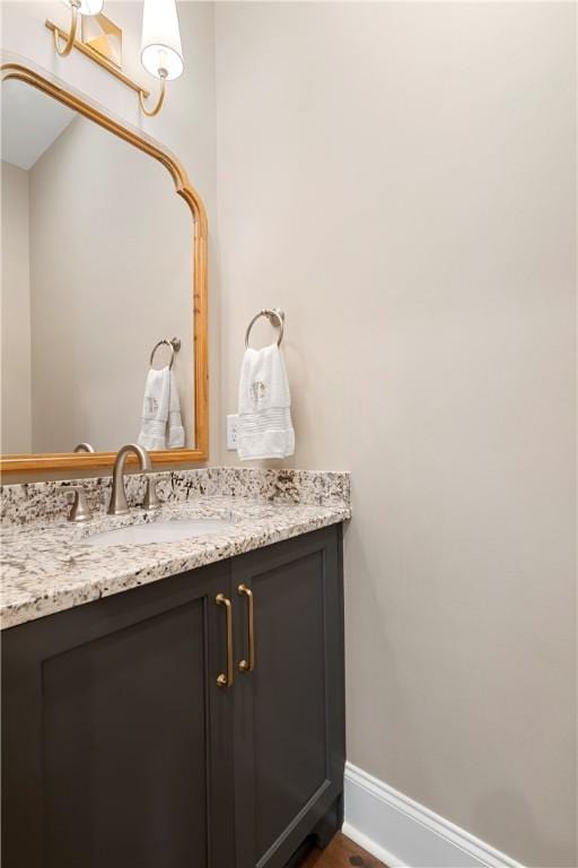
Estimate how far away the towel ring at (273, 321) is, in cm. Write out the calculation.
Opposite edges: (246, 329), (284, 329)
True size: about 12.3 cm
Apparent size = 284 - 246 = 38 px
Focal length: about 410 px
Depth = focal length * true size / apparent size = 410 * 12.3 / 38 = 132.7 cm
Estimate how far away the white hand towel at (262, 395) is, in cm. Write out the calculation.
Opposite edges: (266, 346), (266, 460)
True size: about 34.3 cm
Apparent size = 460 - 346 = 114 px
Depth = focal length * true size / apparent size = 410 * 34.3 / 114 = 123.4 cm
